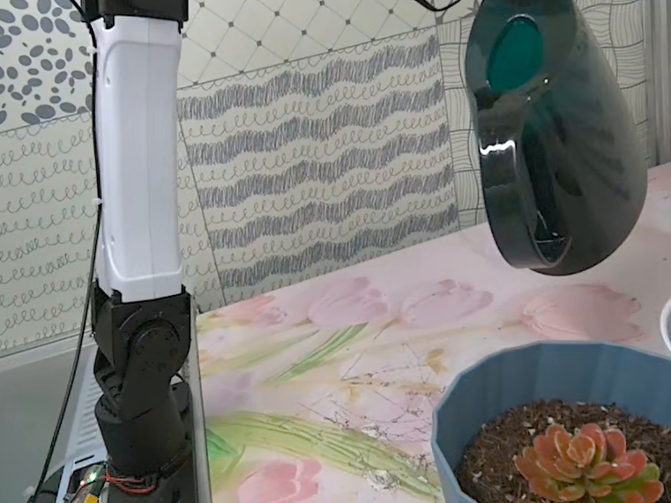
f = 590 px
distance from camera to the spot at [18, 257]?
721 millimetres
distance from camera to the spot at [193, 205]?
759 millimetres
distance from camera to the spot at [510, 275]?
692 millimetres
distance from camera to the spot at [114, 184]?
416 millimetres
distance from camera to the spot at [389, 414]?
522 millimetres
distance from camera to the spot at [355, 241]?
842 millimetres
